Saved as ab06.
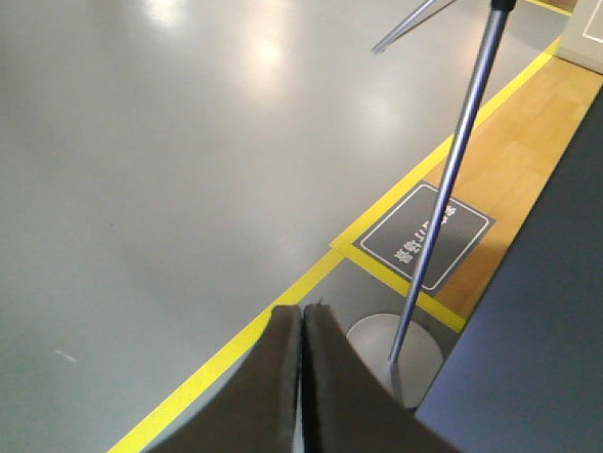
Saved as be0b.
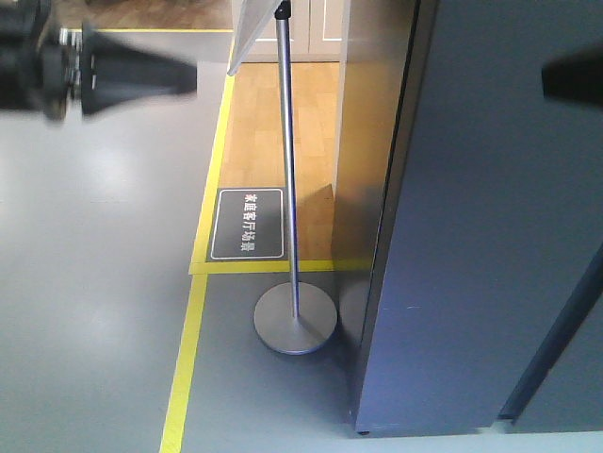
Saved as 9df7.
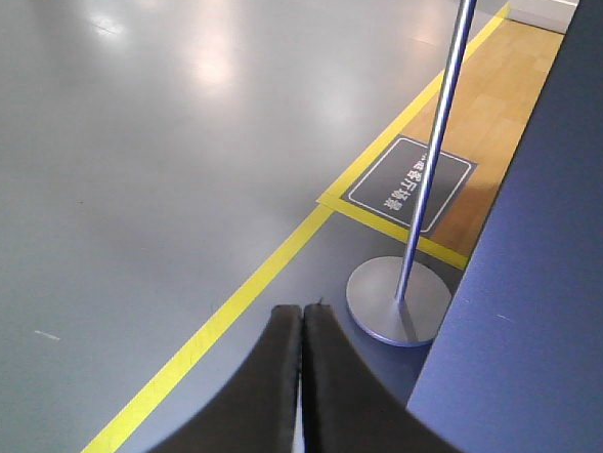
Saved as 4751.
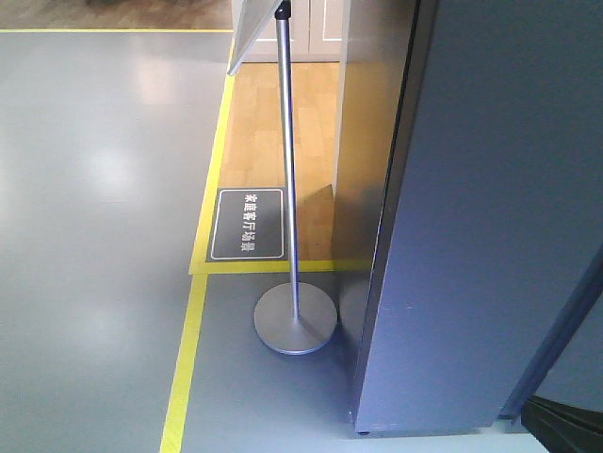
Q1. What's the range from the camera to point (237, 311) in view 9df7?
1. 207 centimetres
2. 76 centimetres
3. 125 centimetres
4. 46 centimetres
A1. 3

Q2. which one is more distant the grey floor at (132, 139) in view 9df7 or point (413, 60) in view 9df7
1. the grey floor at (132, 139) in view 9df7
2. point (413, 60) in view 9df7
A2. 2

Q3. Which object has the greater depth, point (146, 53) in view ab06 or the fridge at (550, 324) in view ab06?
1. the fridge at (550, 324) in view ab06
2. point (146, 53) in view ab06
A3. 2

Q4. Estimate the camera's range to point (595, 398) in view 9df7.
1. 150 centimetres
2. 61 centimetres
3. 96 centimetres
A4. 2

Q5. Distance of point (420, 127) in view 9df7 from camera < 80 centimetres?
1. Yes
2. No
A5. 2

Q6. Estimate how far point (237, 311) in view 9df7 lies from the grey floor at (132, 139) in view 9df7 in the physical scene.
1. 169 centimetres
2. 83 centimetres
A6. 2

